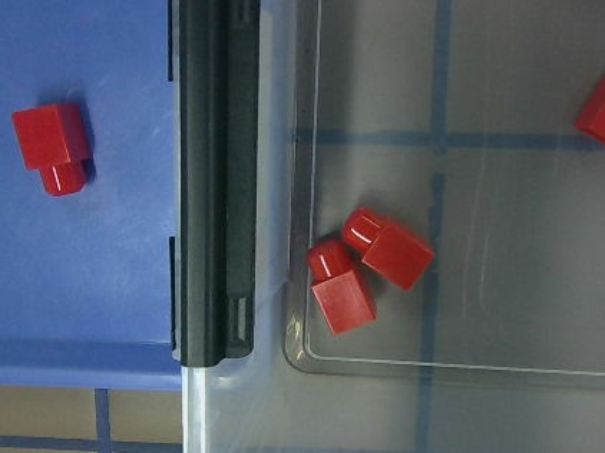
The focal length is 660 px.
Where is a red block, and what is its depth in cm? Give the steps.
Position in the image: (50, 131)
Opposite edges: (43, 106), (65, 194)
Span in the image = √((65 − 43)² + (194 − 106)²) = 91 px
Physical span ≈ 5.7 cm
Distance = focal length × physical span ÷ span in the image = 660 × 5.7 ÷ 91 = 41.3 cm
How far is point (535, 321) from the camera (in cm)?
46.1
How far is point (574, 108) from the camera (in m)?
0.428
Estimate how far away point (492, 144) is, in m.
0.435
